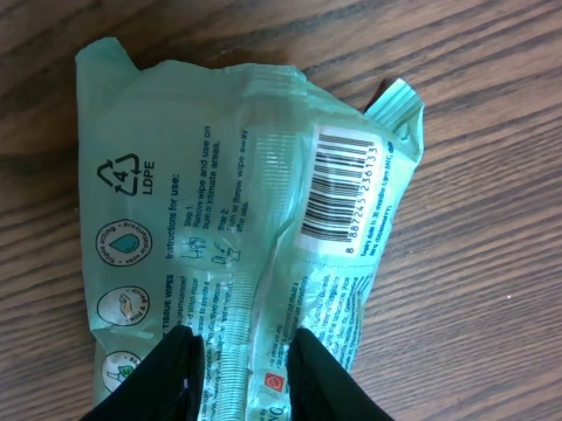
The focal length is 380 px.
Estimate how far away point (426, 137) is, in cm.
10.5
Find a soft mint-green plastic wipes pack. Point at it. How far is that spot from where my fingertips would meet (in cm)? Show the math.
Where the fingertips would meet: pixel (239, 346), depth ≈ 9.5 cm
Soft mint-green plastic wipes pack: pixel (245, 177), depth ≈ 8.2 cm
Ahead = object depth - fingertip depth = 8.2 - 9.5 = -1.3 cm
Right of the fingertips ≈ 0.1 cm
Down from the fingertips ≈ -4.1 cm
Straight-line distance = √(ahead² + right² + down²) = √((-1.3)² + 0.1² + (-4.1)²) = 4.3 cm
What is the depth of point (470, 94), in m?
0.100
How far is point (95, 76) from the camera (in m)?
0.080
